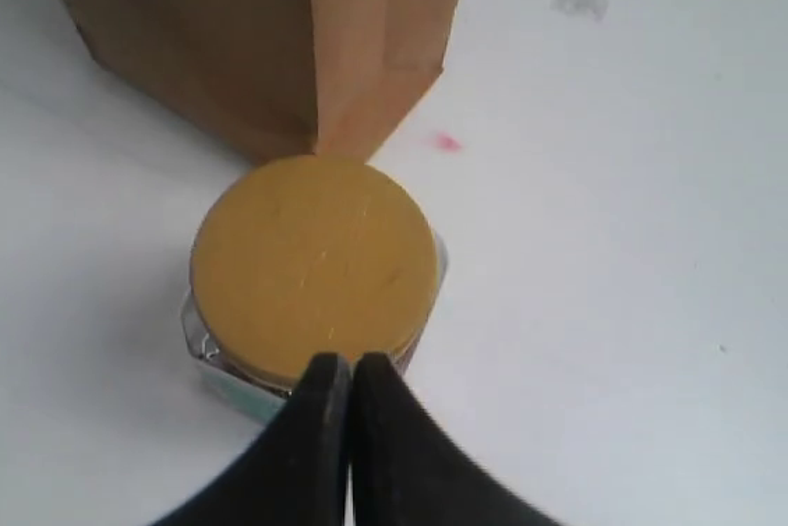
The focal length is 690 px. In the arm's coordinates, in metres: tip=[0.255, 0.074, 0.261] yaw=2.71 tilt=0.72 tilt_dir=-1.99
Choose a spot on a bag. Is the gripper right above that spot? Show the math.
Bag: at (290, 45)
Where the gripper would land: (336, 485)
Offset right in the image ≈ -0.025 m
Offset up in the image ≈ 0.181 m
Image right, in the arm's axes = (cos(yaw), sin(yaw)) = (cos(2.71), sin(2.71)) = (-0.908, 0.418)
Image up, in the arm's axes = (-sin(yaw), cos(yaw)) = (-0.418, -0.908)
Move = offset right · image right + offset up · image up = -0.025 · (-0.908, 0.418) + 0.181 · (-0.418, -0.908) = (-0.053, -0.175) m
Target = tip + move = (0.255, 0.074) + (-0.053, -0.175) = (0.202, -0.101) m
Distance to move = √((-0.053)² + (-0.175)²) = 0.183 m
Lined up (within 0.02 m)? 0.183 ≥ 0.02, so no
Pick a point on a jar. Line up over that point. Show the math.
Jar: at (315, 257)
Where the gripper would land: (336, 485)
Offset right in the image ≈ -0.011 m
Offset up in the image ≈ 0.076 m
Image right, in the arm's axes = (cos(yaw), sin(yaw)) = (cos(2.71), sin(2.71)) = (-0.908, 0.418)
Image up, in the arm's axes = (-sin(yaw), cos(yaw)) = (-0.418, -0.908)
Move = offset right · image right + offset up · image up = -0.011 · (-0.908, 0.418) + 0.076 · (-0.418, -0.908) = (-0.022, -0.074) m
Target = tip + move = (0.255, 0.074) + (-0.022, -0.074) = (0.233, 0.000) m
Distance to move = √((-0.022)² + (-0.074)²) = 0.077 m
Already lined up (within 0.02 m)? 0.077 ≥ 0.02, so no
